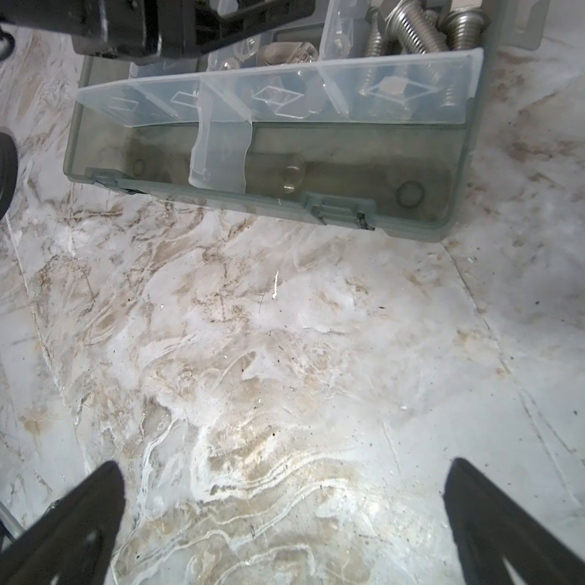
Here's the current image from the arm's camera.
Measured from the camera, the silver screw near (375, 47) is 7.5 inches away.
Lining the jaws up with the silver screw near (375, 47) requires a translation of 2.0 inches right and 4.7 inches up.
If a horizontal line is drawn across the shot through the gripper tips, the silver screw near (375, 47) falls above it.
